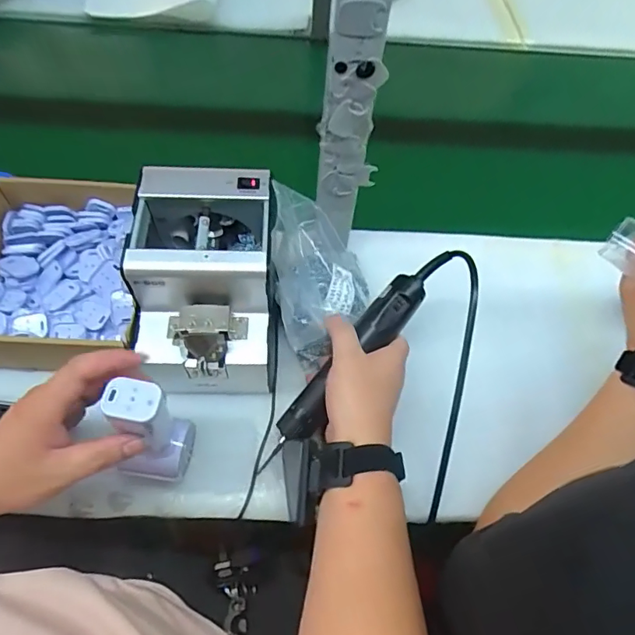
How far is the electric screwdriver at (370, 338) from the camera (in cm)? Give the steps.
Opposite edges: (415, 276), (258, 474)
Actual size across the view: about 24.7 cm
Size in pixels = sqrt((415 - 258)^2 + (474 - 276)^2) = 253 px
Focal length: about 500 px
Depth = focal length * actual size / size in pixels = 500 * 24.7 / 253 = 48.8 cm
